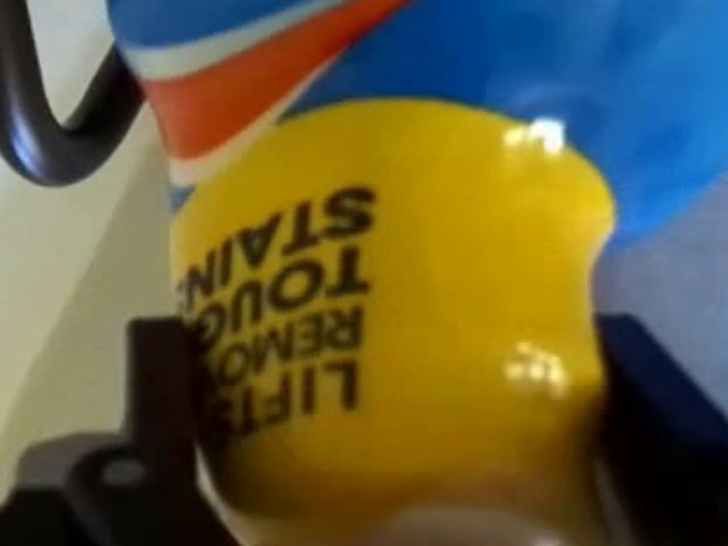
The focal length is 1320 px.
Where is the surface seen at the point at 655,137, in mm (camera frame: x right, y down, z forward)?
(34, -16, 163)

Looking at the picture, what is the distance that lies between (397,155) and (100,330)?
1.102 meters

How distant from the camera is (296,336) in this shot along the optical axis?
147 millimetres

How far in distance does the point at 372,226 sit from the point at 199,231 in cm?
2.5

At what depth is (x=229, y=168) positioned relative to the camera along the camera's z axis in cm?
16.1

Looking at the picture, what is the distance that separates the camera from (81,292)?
124.1 cm

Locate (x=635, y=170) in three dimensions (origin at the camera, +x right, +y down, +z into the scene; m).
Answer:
(0.032, -0.012, 0.164)

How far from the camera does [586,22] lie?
0.154 metres

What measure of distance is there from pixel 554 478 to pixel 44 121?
0.147m

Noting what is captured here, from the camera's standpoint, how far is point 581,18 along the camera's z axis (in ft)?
0.504

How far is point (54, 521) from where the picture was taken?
0.397 feet

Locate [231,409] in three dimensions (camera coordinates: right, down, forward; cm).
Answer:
(-1.5, 1.6, 15.0)

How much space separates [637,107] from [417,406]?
1.80 inches

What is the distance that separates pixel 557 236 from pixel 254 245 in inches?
1.34

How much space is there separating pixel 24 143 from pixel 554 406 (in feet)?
0.475

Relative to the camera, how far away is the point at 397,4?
0.499ft

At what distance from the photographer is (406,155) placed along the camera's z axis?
5.94 inches

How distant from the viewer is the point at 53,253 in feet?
3.796
